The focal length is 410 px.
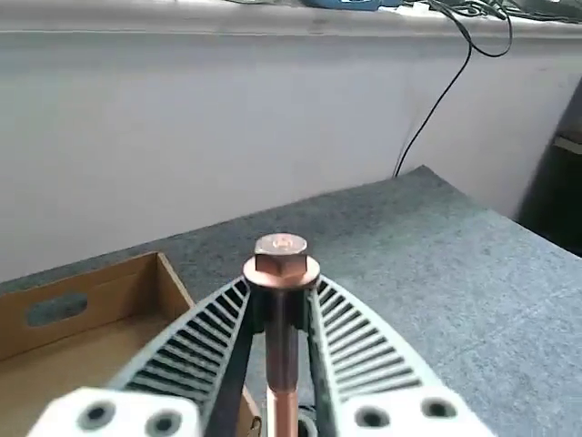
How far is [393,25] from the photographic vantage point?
1.575 ft

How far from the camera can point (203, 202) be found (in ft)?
1.645

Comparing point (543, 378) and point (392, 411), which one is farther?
point (543, 378)

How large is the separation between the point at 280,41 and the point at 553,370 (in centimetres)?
43.2

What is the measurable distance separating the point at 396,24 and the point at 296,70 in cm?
12.9

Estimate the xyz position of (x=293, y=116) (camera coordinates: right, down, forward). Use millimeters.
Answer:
(11, -119, 511)

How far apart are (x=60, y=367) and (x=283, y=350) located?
277 millimetres

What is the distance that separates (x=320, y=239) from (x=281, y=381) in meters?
0.405

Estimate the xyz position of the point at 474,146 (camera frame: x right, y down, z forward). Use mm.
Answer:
(362, -127, 790)

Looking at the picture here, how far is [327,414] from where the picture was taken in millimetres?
77

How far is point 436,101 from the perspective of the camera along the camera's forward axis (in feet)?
2.149

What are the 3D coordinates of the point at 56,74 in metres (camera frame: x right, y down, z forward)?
(-0.188, -0.115, 0.344)

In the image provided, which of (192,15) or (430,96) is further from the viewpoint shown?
(430,96)

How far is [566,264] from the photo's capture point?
0.563 metres

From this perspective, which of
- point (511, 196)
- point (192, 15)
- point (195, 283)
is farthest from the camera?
point (511, 196)

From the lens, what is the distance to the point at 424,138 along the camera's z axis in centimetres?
68.6

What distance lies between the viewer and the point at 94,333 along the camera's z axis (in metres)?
0.351

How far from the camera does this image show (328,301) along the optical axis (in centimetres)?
10.5

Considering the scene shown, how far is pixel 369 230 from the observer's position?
55.7cm

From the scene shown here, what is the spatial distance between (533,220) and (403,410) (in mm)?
1286

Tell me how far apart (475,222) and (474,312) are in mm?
207

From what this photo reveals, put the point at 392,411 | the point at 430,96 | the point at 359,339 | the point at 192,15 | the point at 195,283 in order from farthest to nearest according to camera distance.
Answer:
1. the point at 430,96
2. the point at 195,283
3. the point at 192,15
4. the point at 359,339
5. the point at 392,411
